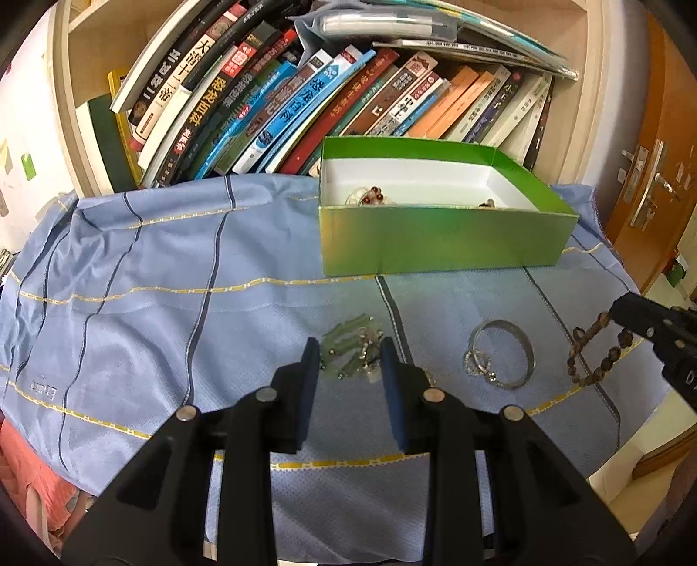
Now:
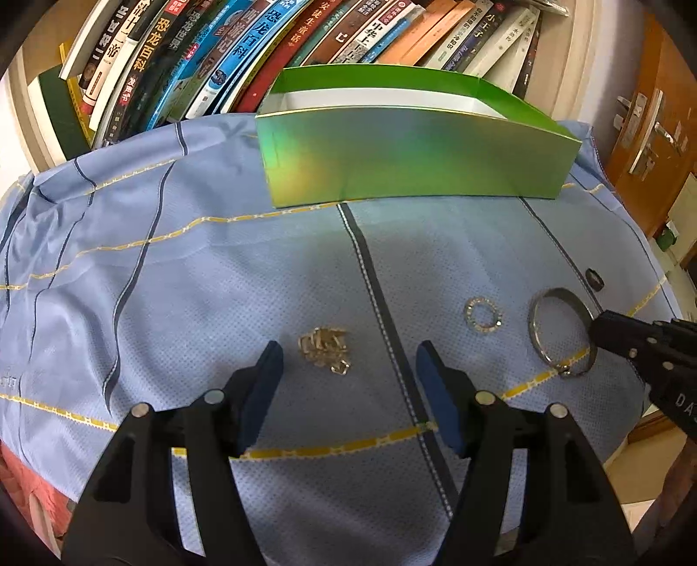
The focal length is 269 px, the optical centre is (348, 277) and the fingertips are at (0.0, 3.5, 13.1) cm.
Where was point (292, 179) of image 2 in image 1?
[341, 255]
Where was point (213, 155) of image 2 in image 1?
[263, 215]
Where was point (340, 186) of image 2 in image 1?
[377, 262]
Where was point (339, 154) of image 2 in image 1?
[381, 240]
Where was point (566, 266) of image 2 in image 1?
[556, 326]
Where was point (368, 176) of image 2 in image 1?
[401, 256]
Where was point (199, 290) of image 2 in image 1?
[266, 341]
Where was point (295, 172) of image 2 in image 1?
[343, 250]
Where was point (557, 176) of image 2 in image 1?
[557, 245]
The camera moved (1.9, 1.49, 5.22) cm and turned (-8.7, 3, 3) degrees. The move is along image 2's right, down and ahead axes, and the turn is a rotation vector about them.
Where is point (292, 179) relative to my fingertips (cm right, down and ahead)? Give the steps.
Same point in image 1: (341, 255)
Lens distortion: too large to triangulate
Depth ≈ 16.9 cm
Right of the camera ≈ -3.8 cm
Down from the camera ≈ -6.6 cm
From the fingertips = (right, down, depth) - fingertips = (-3.8, -6.6, 16.9) - (0.0, 3.5, 13.1) = (-3.8, -10.1, 3.8) cm
Is that point where the fingertips would close? no
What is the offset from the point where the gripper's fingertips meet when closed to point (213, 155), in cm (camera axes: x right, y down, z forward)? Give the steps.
Same point in image 1: (263, 215)
Lens distortion: too large to triangulate
Depth ≈ 24.5 cm
Right of the camera ≈ -14.9 cm
Down from the camera ≈ -13.4 cm
From the fingertips = (right, down, depth) - fingertips = (-14.9, -13.4, 24.5) - (0.0, 3.5, 13.1) = (-14.9, -16.9, 11.4) cm
Is that point where the fingertips would close? no
